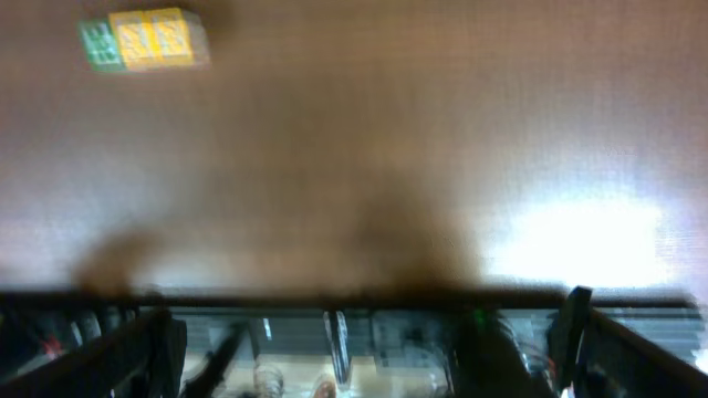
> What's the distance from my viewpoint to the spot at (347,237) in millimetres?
356 millimetres
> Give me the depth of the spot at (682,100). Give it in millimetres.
287 millimetres
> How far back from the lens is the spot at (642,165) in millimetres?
305 millimetres
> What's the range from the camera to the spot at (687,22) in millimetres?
271 millimetres
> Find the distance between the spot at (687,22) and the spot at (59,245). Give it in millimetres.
624 millimetres
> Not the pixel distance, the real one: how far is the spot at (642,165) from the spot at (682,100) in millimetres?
57 millimetres
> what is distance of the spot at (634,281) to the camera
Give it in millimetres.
336 millimetres
